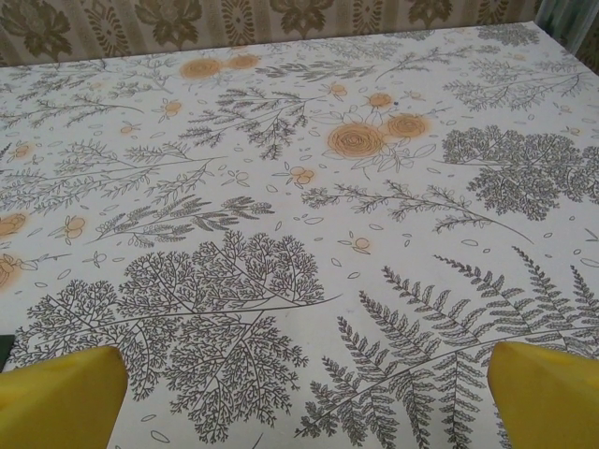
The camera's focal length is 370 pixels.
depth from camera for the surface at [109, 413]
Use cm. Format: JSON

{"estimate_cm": 8.7}

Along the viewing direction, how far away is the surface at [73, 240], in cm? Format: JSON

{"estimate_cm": 21.7}

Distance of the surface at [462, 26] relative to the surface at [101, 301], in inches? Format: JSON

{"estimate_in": 18.0}

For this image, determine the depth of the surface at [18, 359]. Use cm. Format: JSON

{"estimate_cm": 17.1}

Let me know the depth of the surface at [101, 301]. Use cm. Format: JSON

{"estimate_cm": 18.9}

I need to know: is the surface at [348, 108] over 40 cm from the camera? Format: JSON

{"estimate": false}

